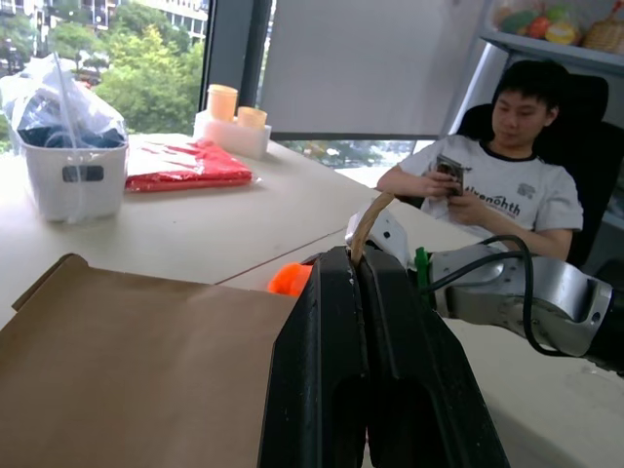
What's the depth to the point at [580, 292]?
=> 29.4 cm
checking depth order, the seated person at [487, 184] or the point at [56, 206] nearer the camera?
=> the point at [56, 206]
The point at [604, 288] closer than 40 cm to the lens? Answer yes or no.
=> yes
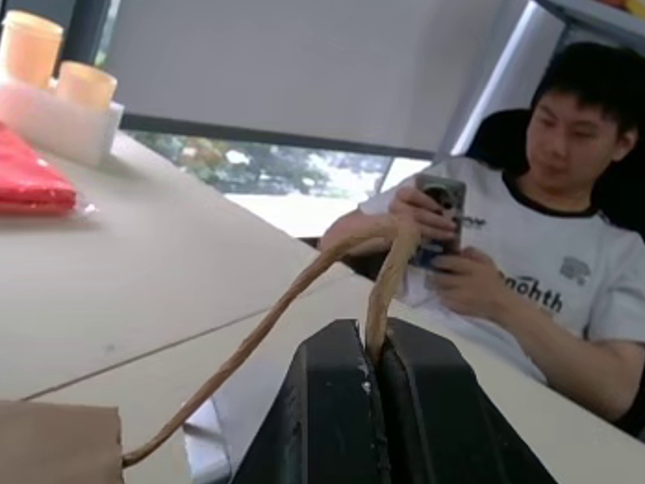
What's the depth to the point at [527, 171]?
=> 108.0 cm
checking depth order, the point at [197, 190] or the point at [102, 373] nearer the camera?
=> the point at [102, 373]
The point at [351, 442] closer than 2.9 cm to the lens? Answer yes or no.
=> no
